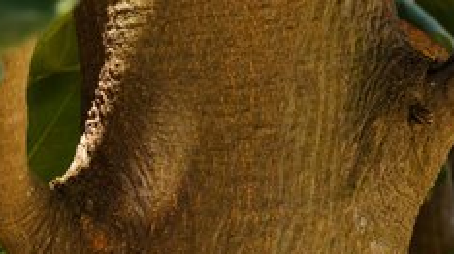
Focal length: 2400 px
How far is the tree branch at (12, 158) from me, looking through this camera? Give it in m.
1.5m
